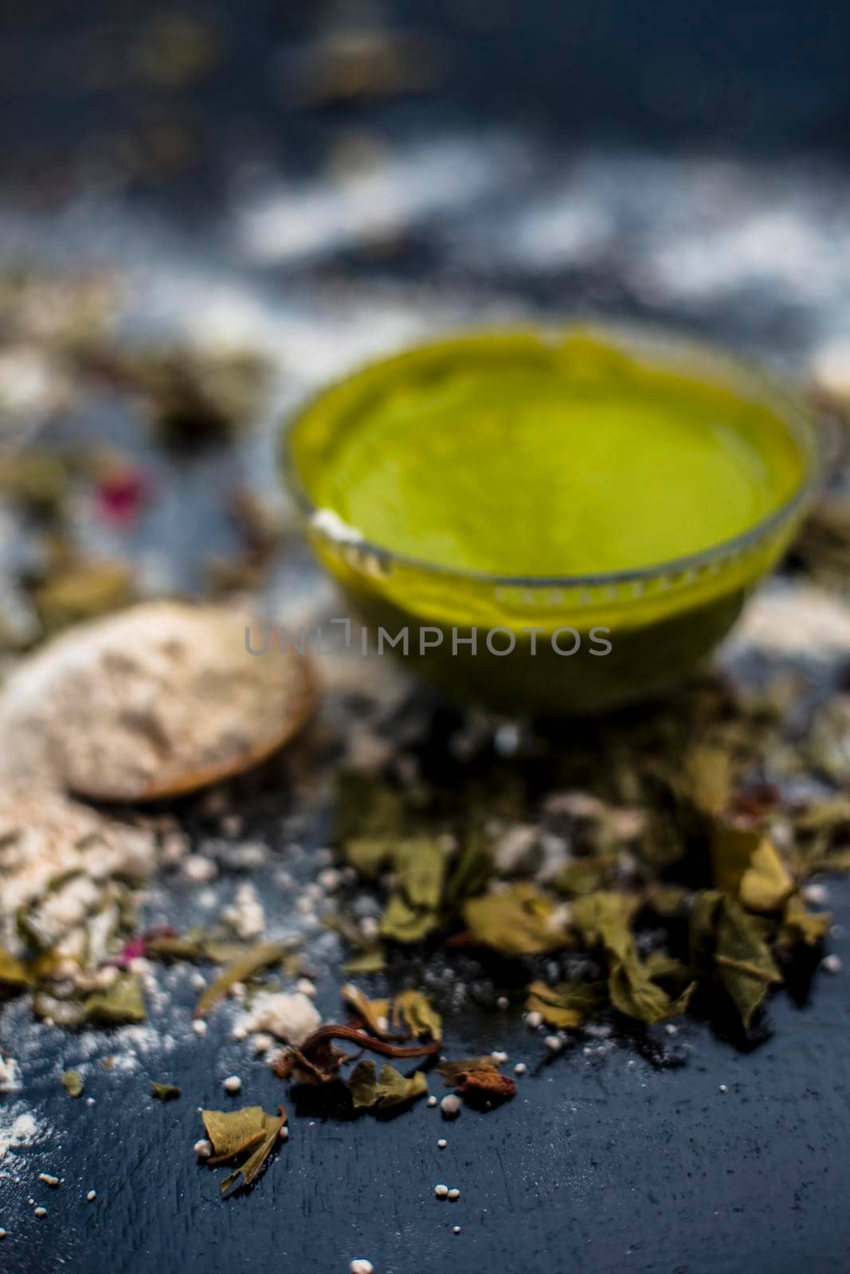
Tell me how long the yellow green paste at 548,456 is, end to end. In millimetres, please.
93 mm
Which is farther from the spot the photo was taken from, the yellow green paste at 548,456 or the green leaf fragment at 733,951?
The yellow green paste
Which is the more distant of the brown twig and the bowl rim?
The bowl rim
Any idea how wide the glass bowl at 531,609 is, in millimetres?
82 mm
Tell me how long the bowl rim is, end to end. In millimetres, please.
104 mm
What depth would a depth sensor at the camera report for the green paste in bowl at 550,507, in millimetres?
345 mm
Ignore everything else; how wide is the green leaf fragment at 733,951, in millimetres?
13 mm
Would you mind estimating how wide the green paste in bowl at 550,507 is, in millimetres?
93 mm
